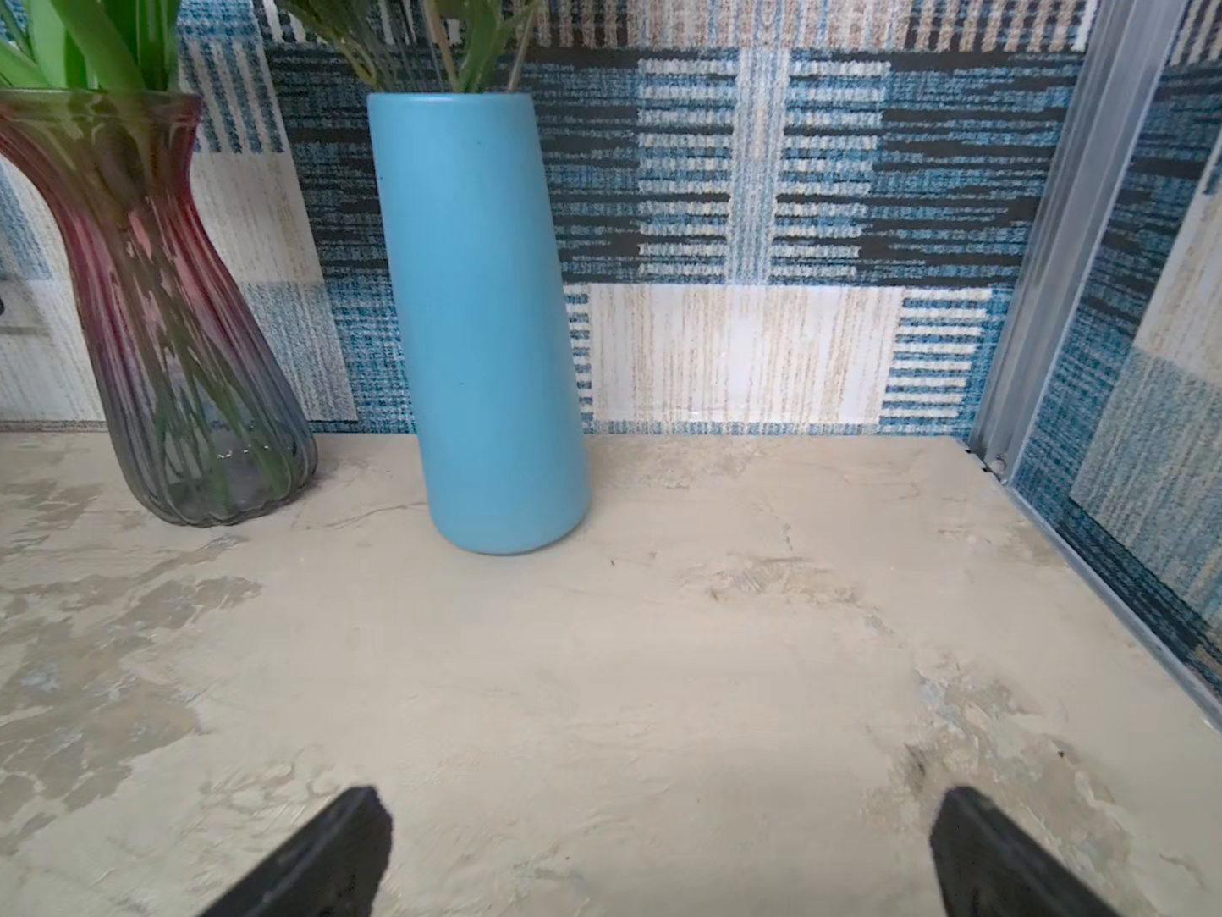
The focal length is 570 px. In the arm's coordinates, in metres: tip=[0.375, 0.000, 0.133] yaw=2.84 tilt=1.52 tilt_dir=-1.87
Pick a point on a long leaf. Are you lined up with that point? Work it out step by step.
Long leaf: at (113, 69)
Where the gripper would land, going straight down: below the image
Offset right in the image ≈ -0.259 m
Offset up in the image ≈ 0.265 m
Image right, in the arm's axes = (cos(yaw), sin(yaw)) = (cos(2.84), sin(2.84)) = (-0.955, 0.297)
Image up, in the arm's axes = (-sin(yaw), cos(yaw)) = (-0.297, -0.955)
Move = offset right * image right + offset up * image up = -0.259 * (-0.955, 0.297) + 0.265 * (-0.297, -0.955) = (0.169, -0.330) m
Goal = tip + move = (0.375, 0.000) + (0.169, -0.330) = (0.544, -0.330) m
Length of the move = sqrt(0.169^2 + (-0.330)^2) = 0.371 m
Lined up (within 0.02 m)? 0.371 >= 0.02, so no
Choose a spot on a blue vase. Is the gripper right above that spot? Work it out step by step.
Blue vase: at (475, 266)
Where the gripper would land, going straight down: below the image
Offset right in the image ≈ -0.091 m
Offset up in the image ≈ 0.231 m
Image right, in the arm's axes = (cos(yaw), sin(yaw)) = (cos(2.84), sin(2.84)) = (-0.955, 0.297)
Image up, in the arm's axes = (-sin(yaw), cos(yaw)) = (-0.297, -0.955)
Move = offset right * image right + offset up * image up = -0.091 * (-0.955, 0.297) + 0.231 * (-0.297, -0.955) = (0.018, -0.248) m
Goal = tip + move = (0.375, 0.000) + (0.018, -0.248) = (0.393, -0.248) m
Length of the move = sqrt(0.018^2 + (-0.248)^2) = 0.249 m
Lined up (within 0.02 m)? 0.249 >= 0.02, so no
